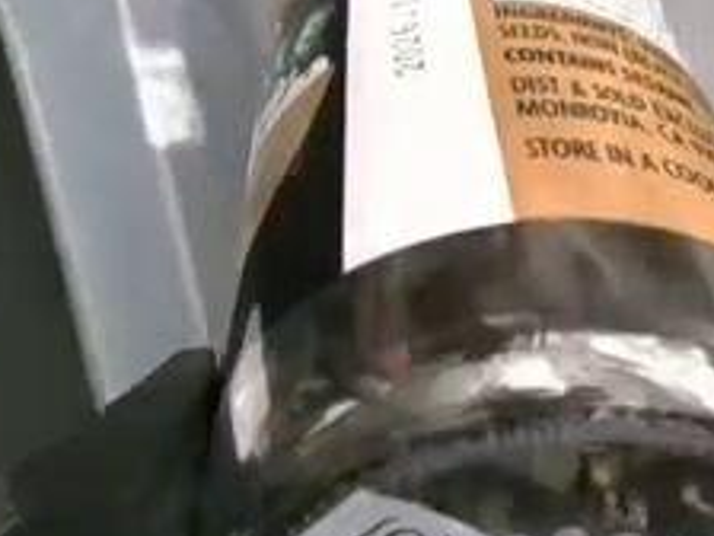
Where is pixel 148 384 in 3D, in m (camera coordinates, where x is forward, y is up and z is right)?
(0.097, -0.011, -0.019)

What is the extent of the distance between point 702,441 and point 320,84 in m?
0.05

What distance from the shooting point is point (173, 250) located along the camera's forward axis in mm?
290

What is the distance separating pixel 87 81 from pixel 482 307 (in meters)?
0.21

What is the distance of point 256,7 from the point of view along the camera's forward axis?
0.28 meters

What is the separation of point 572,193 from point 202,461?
0.04 m

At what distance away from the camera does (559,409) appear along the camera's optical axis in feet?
0.22

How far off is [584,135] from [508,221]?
0.01 m

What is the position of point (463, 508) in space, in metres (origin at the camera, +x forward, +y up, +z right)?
(0.074, -0.017, 0.008)

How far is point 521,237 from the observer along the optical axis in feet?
0.26

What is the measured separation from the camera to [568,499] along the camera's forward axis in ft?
0.24

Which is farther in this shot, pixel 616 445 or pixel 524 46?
pixel 524 46

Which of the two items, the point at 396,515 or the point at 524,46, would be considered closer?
the point at 396,515

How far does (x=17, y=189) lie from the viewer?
0.30 metres

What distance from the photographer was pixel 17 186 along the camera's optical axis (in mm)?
296

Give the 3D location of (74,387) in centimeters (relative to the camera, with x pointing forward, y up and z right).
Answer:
(30.1, -3.4, -7.9)

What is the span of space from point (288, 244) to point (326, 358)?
1.6 cm

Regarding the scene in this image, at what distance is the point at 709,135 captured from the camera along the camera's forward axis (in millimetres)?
98

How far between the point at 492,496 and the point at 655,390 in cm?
1.4

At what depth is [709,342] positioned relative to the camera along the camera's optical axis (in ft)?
0.24
